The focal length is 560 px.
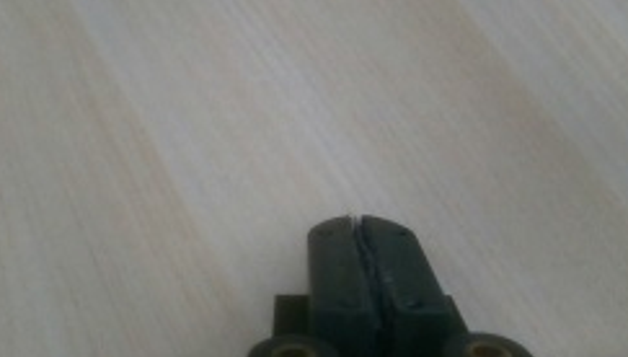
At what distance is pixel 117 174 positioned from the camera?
121 millimetres

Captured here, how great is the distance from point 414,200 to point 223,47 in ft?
0.185

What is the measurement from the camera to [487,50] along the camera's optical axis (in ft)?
0.446

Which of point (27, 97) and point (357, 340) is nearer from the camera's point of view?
point (357, 340)

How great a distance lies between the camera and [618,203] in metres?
0.124

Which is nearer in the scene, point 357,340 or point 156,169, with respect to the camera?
point 357,340

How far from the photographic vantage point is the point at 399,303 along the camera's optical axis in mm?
77

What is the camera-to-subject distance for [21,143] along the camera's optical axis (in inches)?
4.83

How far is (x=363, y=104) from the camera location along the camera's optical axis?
0.129 metres

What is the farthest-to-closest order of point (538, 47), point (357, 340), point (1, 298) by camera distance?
point (538, 47)
point (1, 298)
point (357, 340)

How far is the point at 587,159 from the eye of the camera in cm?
12.7

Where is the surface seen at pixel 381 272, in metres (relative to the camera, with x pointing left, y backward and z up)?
(-0.010, -0.085, -0.014)

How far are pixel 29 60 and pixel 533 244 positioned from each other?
0.120 metres

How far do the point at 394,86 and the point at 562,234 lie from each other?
0.161 feet

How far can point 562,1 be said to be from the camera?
142mm

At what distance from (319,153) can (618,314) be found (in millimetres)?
71

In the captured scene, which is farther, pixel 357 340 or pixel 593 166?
pixel 593 166

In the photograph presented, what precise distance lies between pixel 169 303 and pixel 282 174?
0.036m

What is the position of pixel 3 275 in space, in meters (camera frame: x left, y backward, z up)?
(0.064, -0.112, -0.020)

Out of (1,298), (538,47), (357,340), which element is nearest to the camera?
(357,340)

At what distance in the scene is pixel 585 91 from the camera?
133mm

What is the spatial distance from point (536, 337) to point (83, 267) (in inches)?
3.69

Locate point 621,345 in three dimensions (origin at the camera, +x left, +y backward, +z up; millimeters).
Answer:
(-63, -113, -34)
